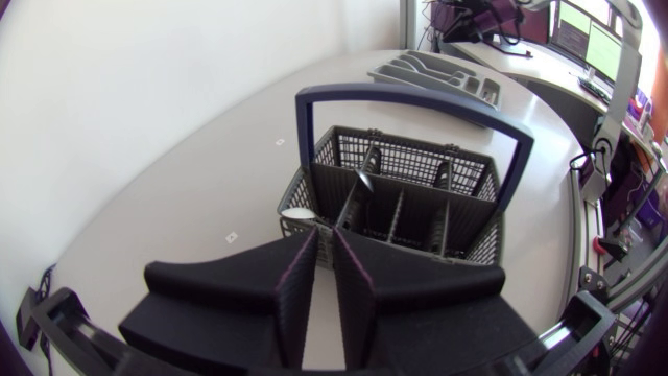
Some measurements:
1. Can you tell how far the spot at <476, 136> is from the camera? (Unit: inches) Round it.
18 inches
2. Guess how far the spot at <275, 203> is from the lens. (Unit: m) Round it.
0.38 meters
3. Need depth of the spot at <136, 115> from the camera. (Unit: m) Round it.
0.44 meters
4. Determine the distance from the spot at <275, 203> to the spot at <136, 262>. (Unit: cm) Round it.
30 centimeters
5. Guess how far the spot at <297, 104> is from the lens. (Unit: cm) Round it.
21 centimeters
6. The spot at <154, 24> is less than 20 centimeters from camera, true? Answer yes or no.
No
